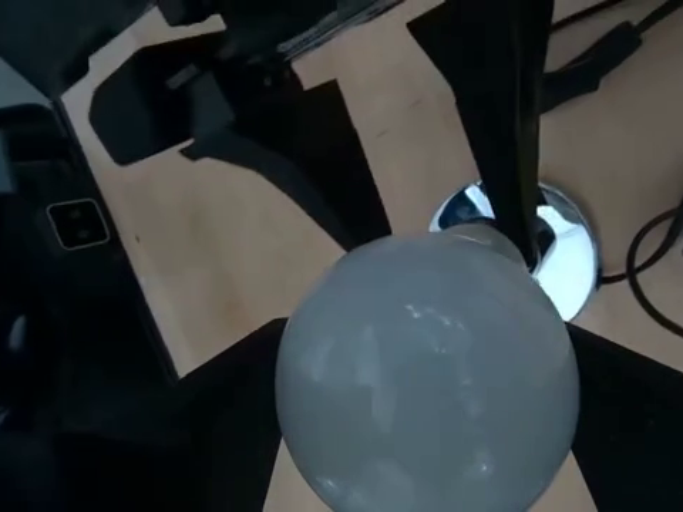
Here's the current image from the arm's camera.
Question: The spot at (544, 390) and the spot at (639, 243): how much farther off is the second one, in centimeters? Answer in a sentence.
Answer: That's about 15.5 cm.

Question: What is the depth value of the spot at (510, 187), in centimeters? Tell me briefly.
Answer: Estimated at 12.7 cm.

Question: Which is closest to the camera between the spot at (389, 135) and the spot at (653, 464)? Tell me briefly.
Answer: Closer: the spot at (653, 464)

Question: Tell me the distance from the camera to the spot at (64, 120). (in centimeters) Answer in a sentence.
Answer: The spot at (64, 120) sits about 44.7 cm away.

